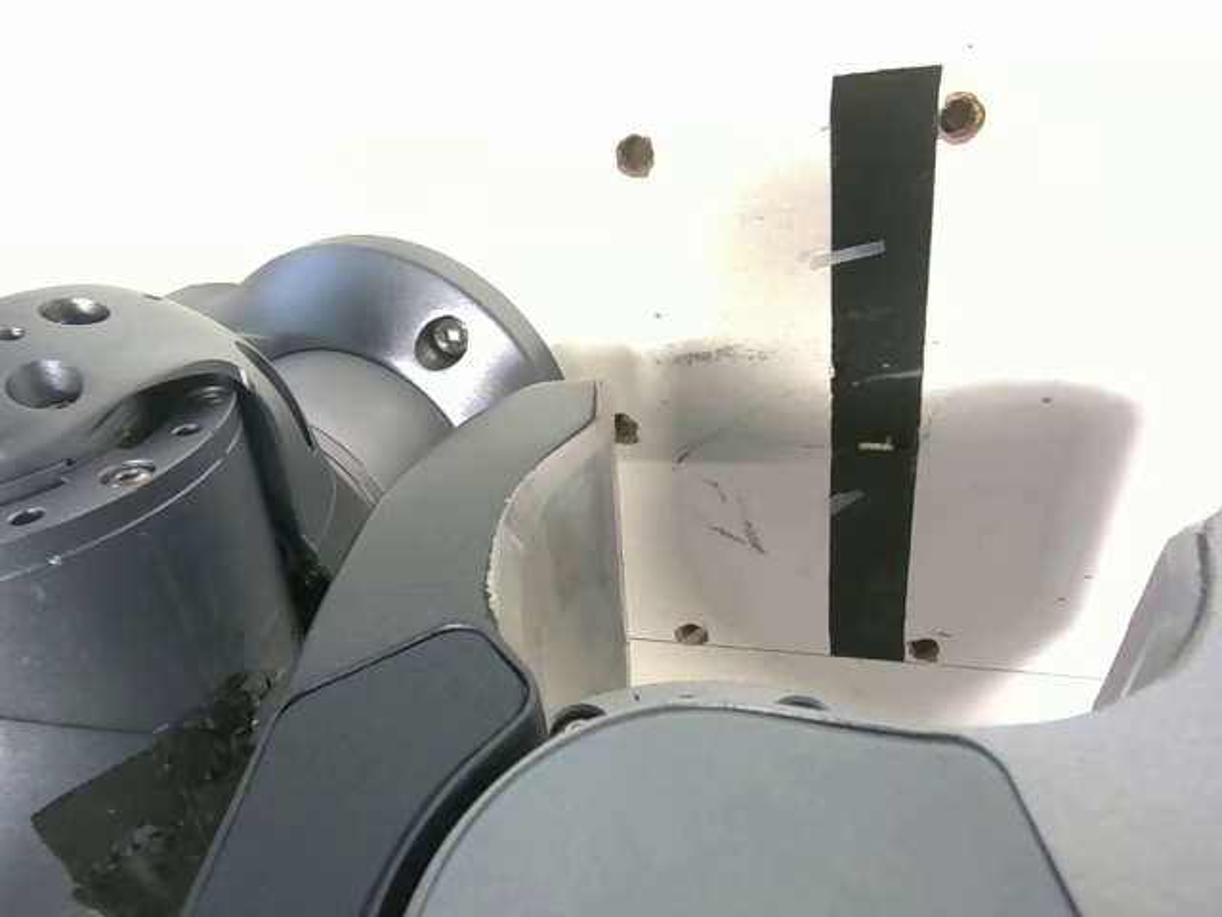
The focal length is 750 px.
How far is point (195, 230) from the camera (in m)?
0.201
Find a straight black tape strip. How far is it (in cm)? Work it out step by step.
Pixel: (883, 363)
Endpoints: (831, 358), (923, 364)
Size in pixels = √((923 − 831)² + (364 − 358)²) = 92 px
Real size ≈ 2.0 cm
Depth = focal length × real size / size in pixels = 750 × 2.0 / 92 = 16.3 cm
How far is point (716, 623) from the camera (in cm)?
22.3
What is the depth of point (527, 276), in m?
0.184
